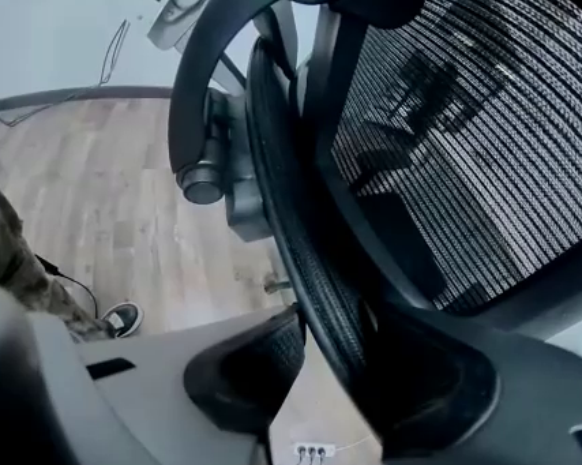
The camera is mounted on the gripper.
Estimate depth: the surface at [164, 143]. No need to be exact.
43 inches

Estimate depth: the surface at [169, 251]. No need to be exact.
35 inches

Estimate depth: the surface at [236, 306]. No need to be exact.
35 inches

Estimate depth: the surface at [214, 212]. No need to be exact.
41 inches

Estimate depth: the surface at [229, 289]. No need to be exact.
36 inches

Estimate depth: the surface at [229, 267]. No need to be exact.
37 inches

